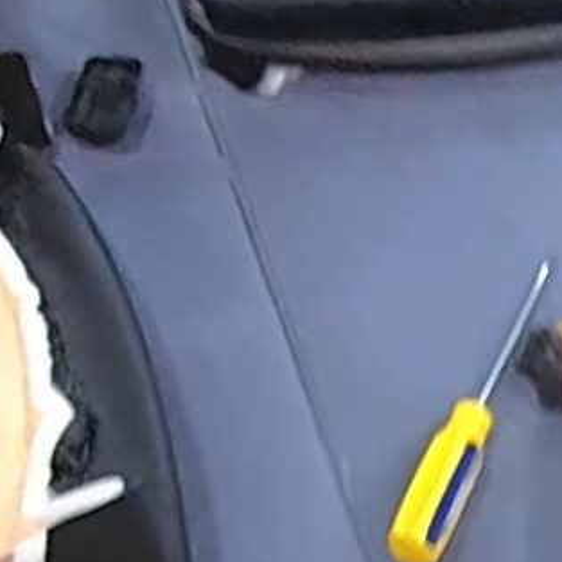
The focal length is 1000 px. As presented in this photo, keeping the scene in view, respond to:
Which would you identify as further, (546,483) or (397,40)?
(397,40)

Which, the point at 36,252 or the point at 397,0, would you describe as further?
the point at 397,0

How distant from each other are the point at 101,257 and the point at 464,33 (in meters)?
0.432

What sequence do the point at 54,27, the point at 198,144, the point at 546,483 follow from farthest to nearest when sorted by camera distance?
1. the point at 54,27
2. the point at 198,144
3. the point at 546,483

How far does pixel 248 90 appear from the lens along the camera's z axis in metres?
0.895

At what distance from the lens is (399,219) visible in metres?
0.856

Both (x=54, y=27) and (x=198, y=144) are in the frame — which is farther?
(x=54, y=27)

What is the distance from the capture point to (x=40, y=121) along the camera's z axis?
0.832 meters

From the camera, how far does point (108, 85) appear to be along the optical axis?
2.901 feet

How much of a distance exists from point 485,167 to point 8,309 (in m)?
0.467

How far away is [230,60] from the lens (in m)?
0.902

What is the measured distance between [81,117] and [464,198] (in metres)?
0.342

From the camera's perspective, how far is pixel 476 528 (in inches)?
23.80

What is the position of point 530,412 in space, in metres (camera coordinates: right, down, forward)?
(0.161, 0.085, 0.666)

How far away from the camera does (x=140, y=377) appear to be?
0.619 metres

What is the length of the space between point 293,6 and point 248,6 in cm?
3.9

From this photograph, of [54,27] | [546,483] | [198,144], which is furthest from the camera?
[54,27]

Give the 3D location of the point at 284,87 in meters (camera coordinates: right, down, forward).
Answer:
(0.003, -0.176, 0.905)

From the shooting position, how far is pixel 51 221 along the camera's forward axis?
28.29 inches

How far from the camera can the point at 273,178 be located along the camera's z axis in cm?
85.5

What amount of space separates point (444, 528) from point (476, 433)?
0.252 feet

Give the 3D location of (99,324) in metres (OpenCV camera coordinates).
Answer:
(-0.119, 0.028, 0.647)

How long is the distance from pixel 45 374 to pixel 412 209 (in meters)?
0.394
